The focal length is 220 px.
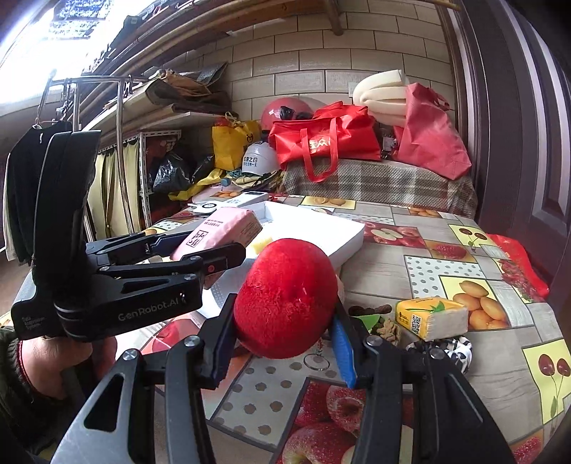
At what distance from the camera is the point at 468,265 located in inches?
11.39

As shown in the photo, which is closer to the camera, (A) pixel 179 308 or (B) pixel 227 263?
(A) pixel 179 308

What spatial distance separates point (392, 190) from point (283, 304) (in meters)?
0.730

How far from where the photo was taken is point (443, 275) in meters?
0.280

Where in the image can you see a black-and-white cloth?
[446, 350]

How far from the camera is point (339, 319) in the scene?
0.092 m

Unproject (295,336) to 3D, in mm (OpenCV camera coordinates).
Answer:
(5, 40, 87)

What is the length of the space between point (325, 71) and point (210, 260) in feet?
3.825

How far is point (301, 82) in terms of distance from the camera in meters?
0.928

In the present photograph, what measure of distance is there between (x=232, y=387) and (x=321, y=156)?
0.732 metres

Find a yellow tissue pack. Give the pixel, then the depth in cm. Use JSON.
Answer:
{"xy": [432, 318], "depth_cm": 14.4}

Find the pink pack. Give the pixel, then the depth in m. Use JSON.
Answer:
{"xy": [218, 231], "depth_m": 0.167}

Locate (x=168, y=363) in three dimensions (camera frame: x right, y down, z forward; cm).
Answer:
(-3.9, 4.2, 6.0)

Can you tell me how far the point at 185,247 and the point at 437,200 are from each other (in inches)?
29.35

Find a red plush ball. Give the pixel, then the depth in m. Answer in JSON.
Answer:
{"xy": [286, 300], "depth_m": 0.091}

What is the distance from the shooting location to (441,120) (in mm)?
524

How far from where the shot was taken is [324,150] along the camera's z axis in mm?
699

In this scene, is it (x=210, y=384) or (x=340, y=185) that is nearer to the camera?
(x=210, y=384)

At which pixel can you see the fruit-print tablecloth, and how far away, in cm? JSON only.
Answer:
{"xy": [464, 257], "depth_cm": 31.2}

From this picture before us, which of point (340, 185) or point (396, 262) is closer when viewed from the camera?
point (396, 262)

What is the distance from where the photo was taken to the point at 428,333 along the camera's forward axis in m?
0.143

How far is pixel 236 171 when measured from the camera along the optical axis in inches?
39.75
